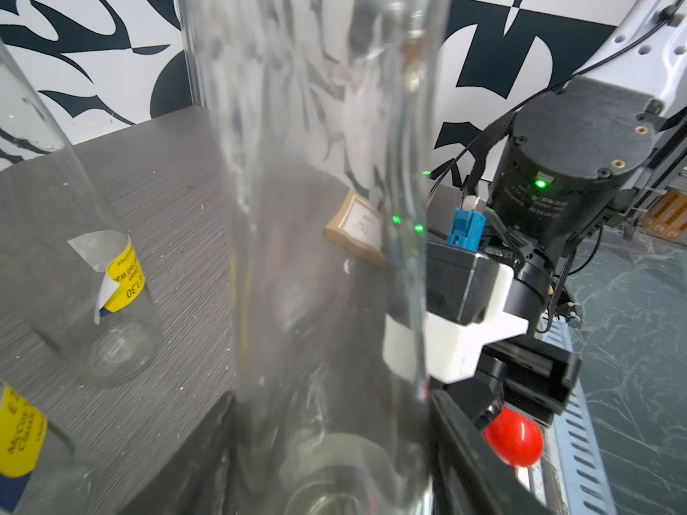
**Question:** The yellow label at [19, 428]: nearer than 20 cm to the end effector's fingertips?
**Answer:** Yes

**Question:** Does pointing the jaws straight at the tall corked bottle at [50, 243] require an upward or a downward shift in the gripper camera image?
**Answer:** up

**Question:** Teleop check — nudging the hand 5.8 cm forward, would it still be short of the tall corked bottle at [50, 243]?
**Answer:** Yes

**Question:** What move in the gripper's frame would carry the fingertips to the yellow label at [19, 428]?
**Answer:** 15.2 cm to the left, 5.0 cm down, 2.6 cm forward

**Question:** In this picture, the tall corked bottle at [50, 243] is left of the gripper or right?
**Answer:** left

